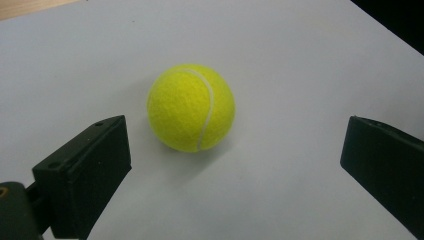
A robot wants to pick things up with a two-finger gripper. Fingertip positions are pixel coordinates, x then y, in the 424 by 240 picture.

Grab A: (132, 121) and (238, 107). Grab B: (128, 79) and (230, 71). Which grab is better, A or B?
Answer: A

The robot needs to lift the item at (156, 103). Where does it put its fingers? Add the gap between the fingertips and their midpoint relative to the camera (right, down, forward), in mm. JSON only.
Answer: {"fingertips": [[133, 94], [243, 129]], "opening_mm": 87, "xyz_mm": [-16, -5, 165]}

